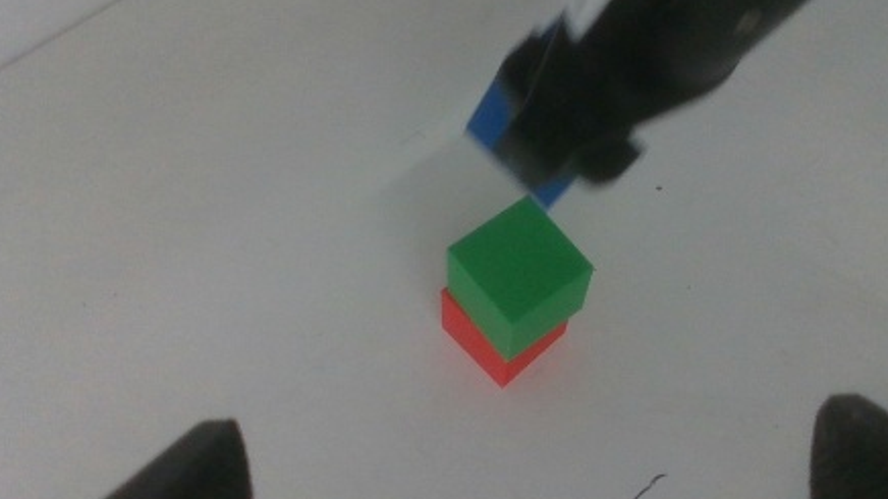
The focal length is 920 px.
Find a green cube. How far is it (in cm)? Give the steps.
Pixel: (518, 267)
Edges: (470, 315), (564, 237)
Apparent span = sqrt((564 - 470)**2 + (315 - 237)**2) = 122 px
Real span ~ 6.0 cm
Distance = focal length * real span / apparent span = 920 * 6.0 / 122 = 45.2 cm
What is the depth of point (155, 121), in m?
0.60
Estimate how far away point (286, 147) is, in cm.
58.9
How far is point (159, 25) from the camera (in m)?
0.63
